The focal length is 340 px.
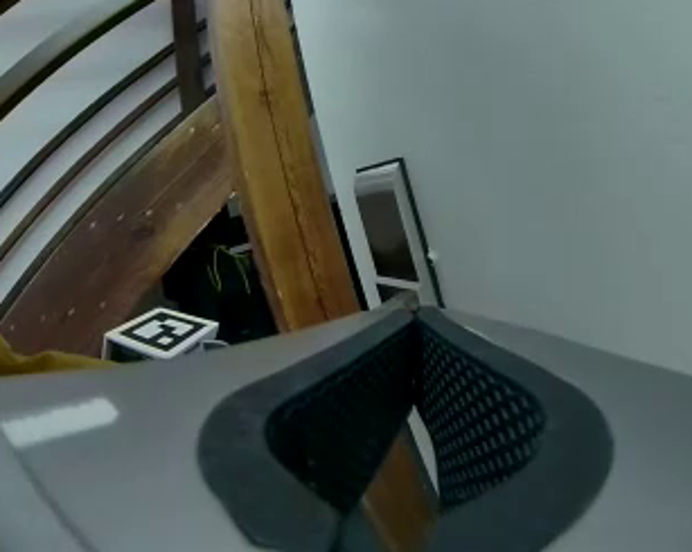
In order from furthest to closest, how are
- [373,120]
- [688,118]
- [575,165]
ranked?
1. [373,120]
2. [575,165]
3. [688,118]

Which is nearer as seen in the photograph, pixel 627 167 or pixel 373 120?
pixel 627 167

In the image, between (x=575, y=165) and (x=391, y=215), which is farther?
(x=391, y=215)

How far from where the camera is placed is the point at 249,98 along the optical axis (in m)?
0.603

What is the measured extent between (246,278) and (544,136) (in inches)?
45.23

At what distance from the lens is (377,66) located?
22.9 centimetres

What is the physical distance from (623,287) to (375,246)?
0.215 metres

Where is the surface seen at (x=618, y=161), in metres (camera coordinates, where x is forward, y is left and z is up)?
(0.113, -0.119, 0.043)

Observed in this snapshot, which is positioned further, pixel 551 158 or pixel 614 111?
pixel 551 158

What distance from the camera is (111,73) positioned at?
5.252ft

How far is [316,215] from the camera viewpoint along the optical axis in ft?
2.261

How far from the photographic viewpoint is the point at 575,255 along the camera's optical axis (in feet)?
0.503

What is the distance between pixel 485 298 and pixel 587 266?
0.273 feet

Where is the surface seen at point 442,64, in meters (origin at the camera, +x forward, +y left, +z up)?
(0.174, -0.057, 0.127)

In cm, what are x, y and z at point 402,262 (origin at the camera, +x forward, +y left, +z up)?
(28.9, -4.7, 1.0)

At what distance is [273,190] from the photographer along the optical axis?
0.651 m

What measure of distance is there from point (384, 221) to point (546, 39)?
0.197 metres

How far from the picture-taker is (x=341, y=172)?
34.0 cm

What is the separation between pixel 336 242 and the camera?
2.341ft

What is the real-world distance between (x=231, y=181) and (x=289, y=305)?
1.006ft

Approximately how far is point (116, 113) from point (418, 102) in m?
2.113

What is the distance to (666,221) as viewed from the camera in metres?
0.107

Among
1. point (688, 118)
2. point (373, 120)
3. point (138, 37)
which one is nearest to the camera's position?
point (688, 118)
